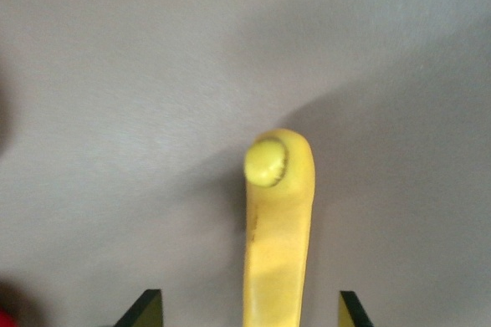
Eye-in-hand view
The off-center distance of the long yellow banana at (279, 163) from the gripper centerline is 14 millimetres right.
